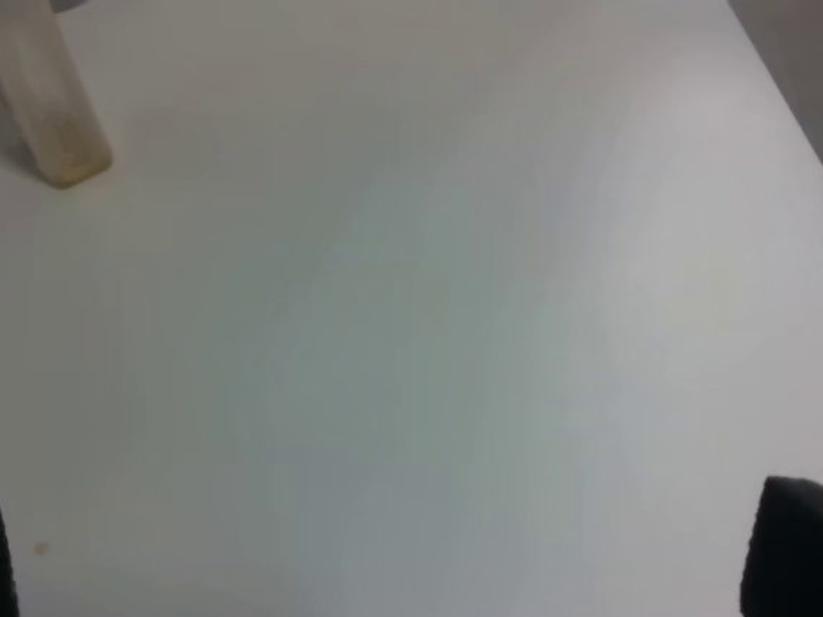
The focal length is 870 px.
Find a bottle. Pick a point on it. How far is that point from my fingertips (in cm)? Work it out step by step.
Where the fingertips would meet: at (389, 578), depth ≈ 12.0 cm
Bottle: at (35, 96), depth ≈ 46.0 cm
Ahead = object depth − fingertip depth = 46.0 − 12.0 = 34.0 cm
Right of the fingertips ≈ -17.1 cm
Down from the fingertips ≈ -16.5 cm
Distance = √(ahead² + right² + down²) = √(34.0² + (-17.1)² + (-16.5)²) = 41.5 cm
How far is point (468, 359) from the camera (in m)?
0.406
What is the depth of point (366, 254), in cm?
45.2
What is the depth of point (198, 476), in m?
0.379
